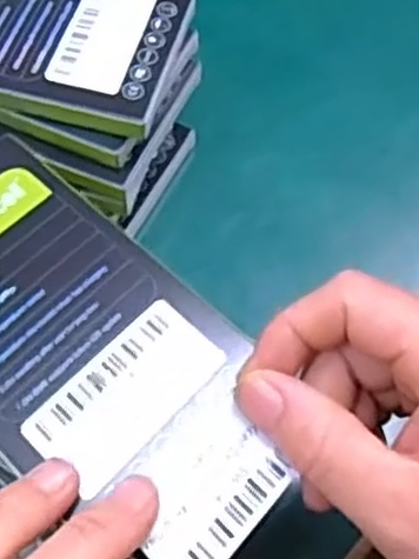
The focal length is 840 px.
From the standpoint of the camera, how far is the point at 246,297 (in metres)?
0.384

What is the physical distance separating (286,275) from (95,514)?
18.2cm

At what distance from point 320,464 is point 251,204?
194mm

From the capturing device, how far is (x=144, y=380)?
0.270 metres

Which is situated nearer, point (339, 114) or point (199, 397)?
point (199, 397)

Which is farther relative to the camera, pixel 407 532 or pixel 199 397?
pixel 199 397

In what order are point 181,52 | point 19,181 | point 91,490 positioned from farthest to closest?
point 181,52 → point 19,181 → point 91,490

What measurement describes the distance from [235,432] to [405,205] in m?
0.196

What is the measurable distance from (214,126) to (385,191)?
3.69 inches

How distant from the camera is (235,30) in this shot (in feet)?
1.551

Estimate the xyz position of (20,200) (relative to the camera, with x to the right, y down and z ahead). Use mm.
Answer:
(-67, -28, 298)

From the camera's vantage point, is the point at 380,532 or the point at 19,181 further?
the point at 19,181

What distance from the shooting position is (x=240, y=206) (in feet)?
1.354

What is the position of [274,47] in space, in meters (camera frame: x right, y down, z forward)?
(0.037, -0.132, 0.467)

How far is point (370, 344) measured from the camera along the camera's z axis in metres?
0.244

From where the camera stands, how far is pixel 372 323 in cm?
24.2

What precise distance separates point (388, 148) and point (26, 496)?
0.277m

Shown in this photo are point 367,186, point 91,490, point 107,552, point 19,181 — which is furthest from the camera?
point 367,186

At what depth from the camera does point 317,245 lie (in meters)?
0.400

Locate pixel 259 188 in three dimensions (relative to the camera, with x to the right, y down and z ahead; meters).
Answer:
(0.025, -0.045, 0.418)

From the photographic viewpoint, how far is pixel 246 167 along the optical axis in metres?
0.424

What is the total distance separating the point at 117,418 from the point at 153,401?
1.2cm

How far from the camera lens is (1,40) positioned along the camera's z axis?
1.104ft
